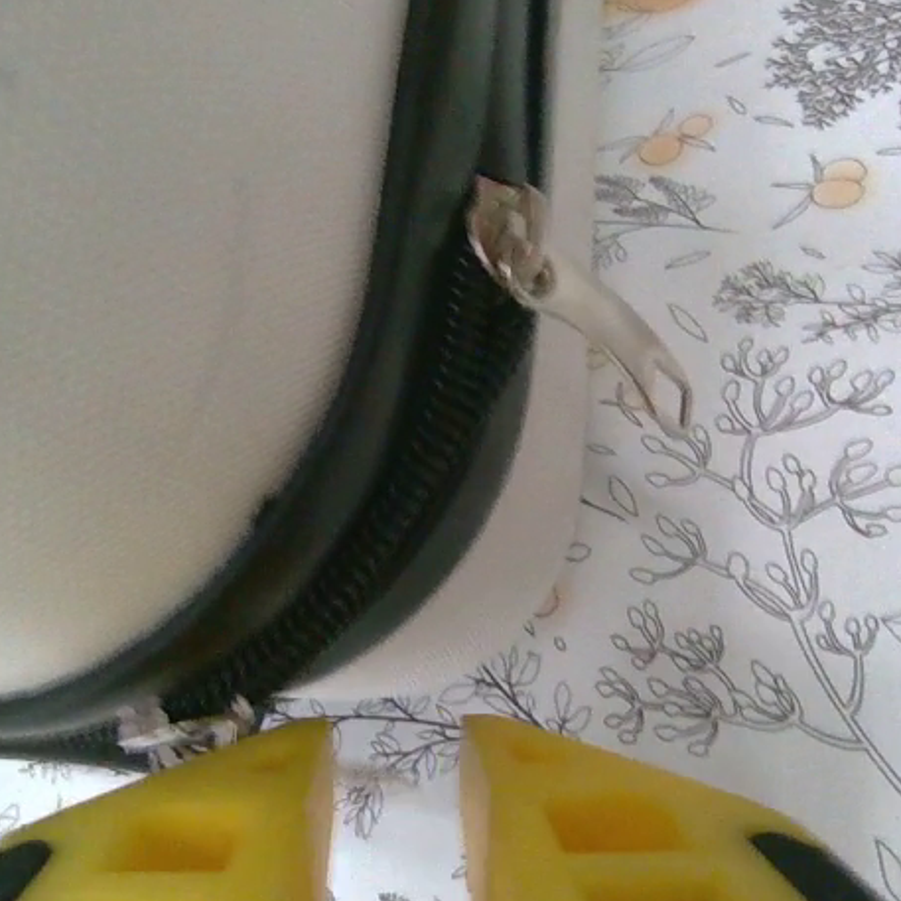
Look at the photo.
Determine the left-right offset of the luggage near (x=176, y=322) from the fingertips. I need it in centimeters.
Roughly 1.9 centimeters left.
